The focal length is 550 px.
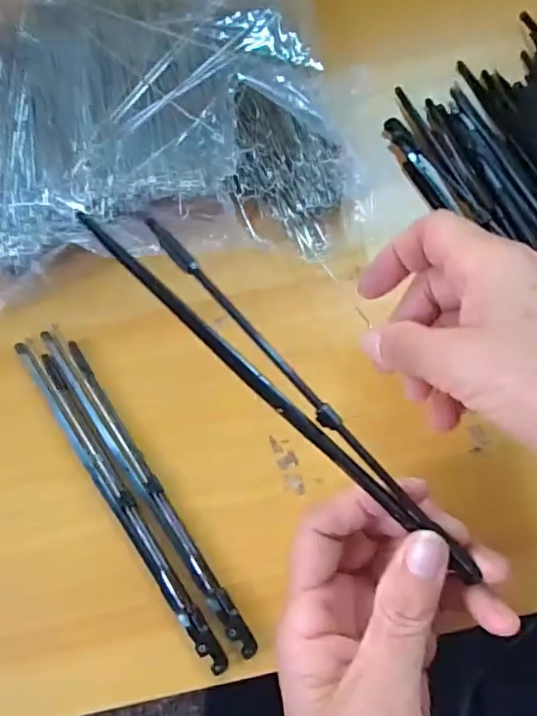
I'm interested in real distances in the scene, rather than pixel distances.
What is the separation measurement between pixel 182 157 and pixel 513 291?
18.9 cm

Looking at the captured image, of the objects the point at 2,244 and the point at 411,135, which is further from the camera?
the point at 411,135

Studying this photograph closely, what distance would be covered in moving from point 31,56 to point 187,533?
0.286m

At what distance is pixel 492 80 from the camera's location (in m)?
0.340

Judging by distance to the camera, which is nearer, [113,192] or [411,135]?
[113,192]

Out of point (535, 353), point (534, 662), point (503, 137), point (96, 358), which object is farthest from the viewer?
point (534, 662)

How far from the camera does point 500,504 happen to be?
258mm

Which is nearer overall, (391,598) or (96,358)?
(391,598)

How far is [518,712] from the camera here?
1.156 feet

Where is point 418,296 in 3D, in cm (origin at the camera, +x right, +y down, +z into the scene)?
(6.7, -2.7, 25.1)

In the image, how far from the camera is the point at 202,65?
0.328 metres

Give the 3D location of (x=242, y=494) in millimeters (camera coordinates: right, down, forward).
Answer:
(-12, 65, 261)

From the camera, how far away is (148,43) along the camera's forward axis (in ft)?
1.094

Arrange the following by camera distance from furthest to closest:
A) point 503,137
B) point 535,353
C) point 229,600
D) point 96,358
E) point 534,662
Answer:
1. point 534,662
2. point 503,137
3. point 96,358
4. point 229,600
5. point 535,353

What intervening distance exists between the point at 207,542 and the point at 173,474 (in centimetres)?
3.6

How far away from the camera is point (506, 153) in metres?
0.317

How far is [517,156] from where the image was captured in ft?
1.032

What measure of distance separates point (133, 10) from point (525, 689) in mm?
495

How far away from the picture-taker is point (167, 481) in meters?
0.264

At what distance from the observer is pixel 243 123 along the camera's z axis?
31.1 centimetres

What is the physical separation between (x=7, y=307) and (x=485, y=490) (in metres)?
0.264

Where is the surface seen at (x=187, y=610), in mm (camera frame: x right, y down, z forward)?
(-35, 111, 239)

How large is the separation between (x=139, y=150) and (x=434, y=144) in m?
0.168
